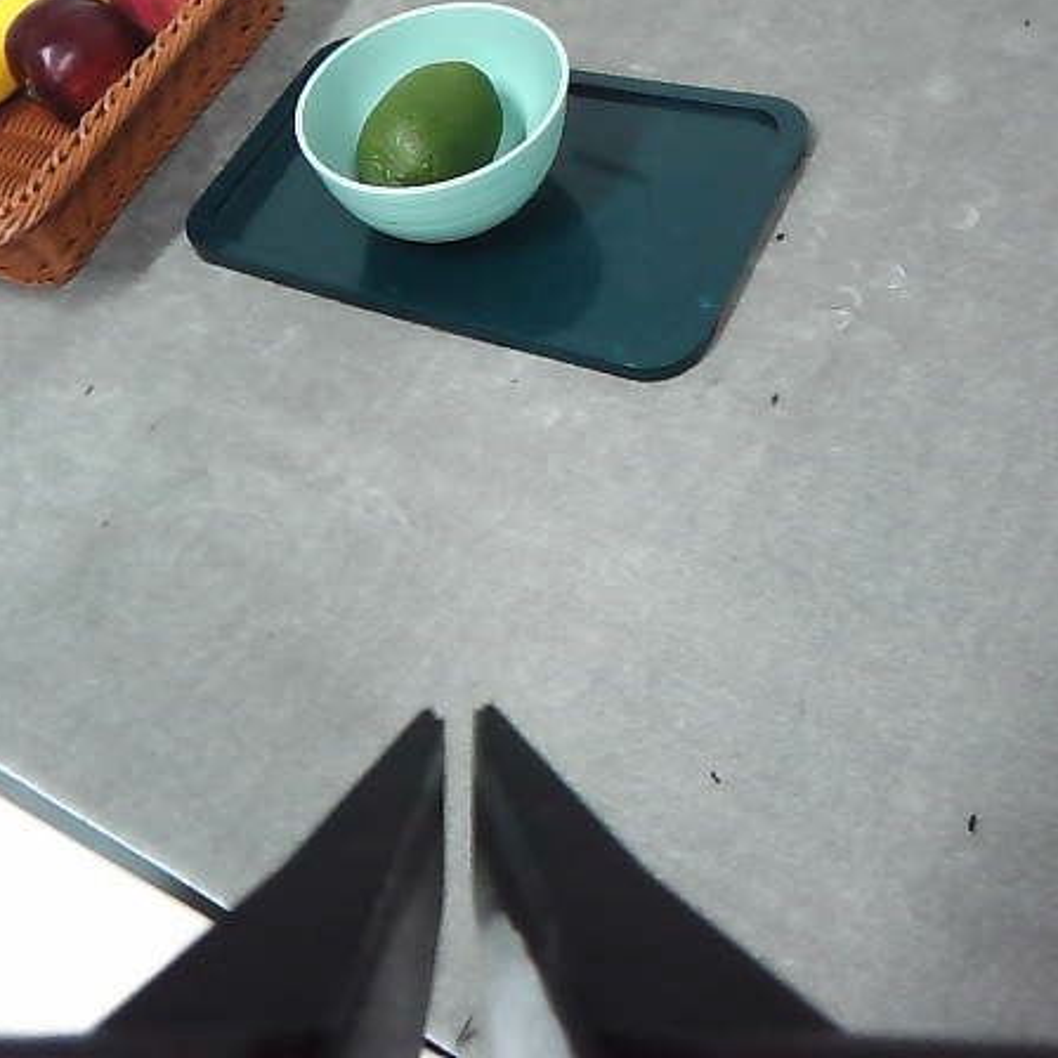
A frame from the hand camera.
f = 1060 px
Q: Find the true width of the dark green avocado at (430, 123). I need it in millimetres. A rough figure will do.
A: 59mm
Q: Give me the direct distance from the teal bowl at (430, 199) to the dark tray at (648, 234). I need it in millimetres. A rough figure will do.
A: 101mm
